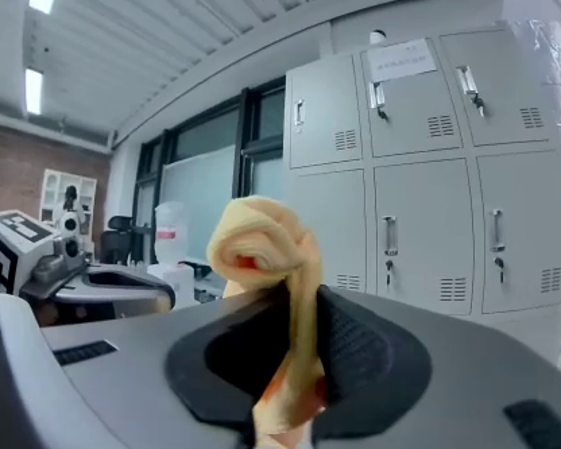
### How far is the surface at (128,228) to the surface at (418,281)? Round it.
308 cm

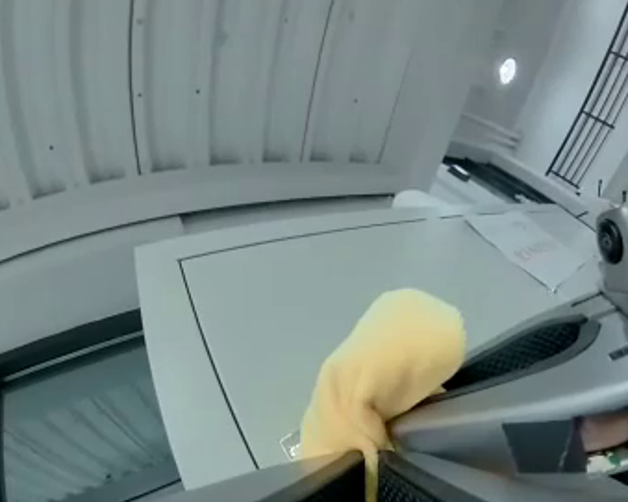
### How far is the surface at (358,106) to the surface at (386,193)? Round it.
50 cm

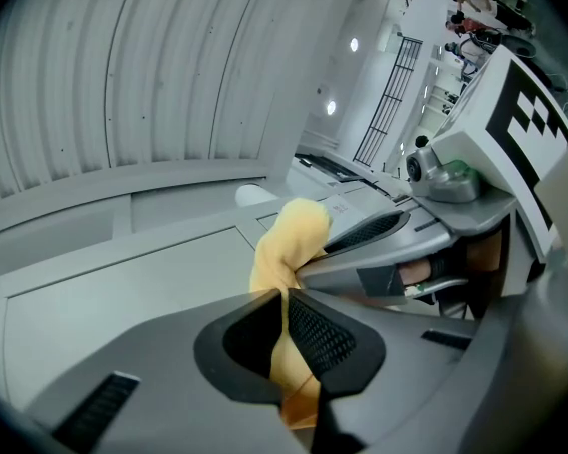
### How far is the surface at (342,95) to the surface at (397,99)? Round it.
229 cm

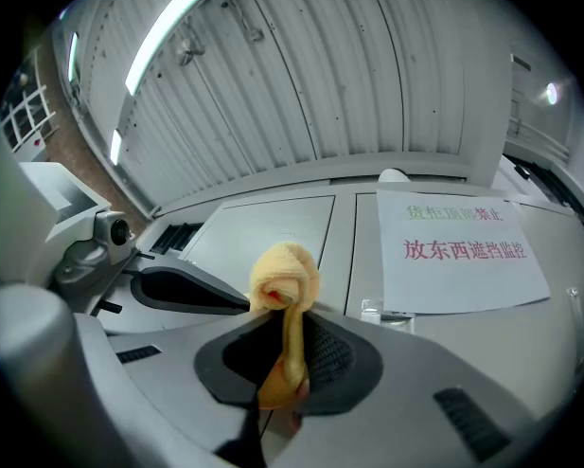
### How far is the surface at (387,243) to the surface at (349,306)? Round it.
7 cm

